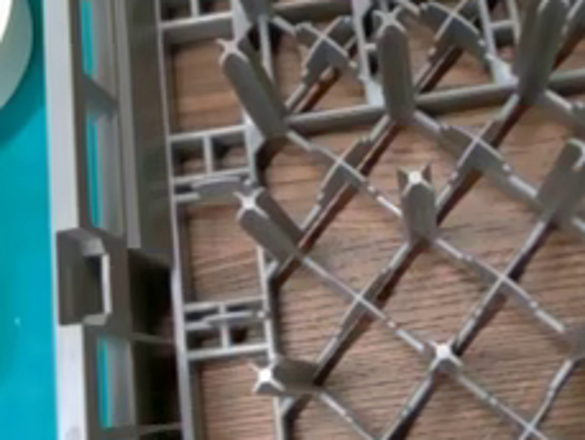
(1) Looking at this photo, what's the depth of pixel (570, 188)?
Solution: ~28.1 cm.
(2) How far is the dish rack at pixel (517, 101) from pixel (95, 29)?
Solution: ~17.0 cm.
(3) How much distance separates the camera from the dish rack at pixel (517, 101)?
Solution: ~33.5 cm.
(4) Pixel (570, 188) from pixel (6, 418), distance?
Solution: ~24.7 cm.
(5) Let me know the depth of pixel (95, 29).
Solution: ~31.6 cm.
(6) Depth reading at pixel (297, 80)?
Solution: ~36.1 cm.
(7) Which one's nearer, pixel (187, 101) or pixel (261, 221)?
Solution: Pixel (261, 221).
(8) So how far away from us is pixel (6, 418) in this picture?
Solution: ~35.6 cm.
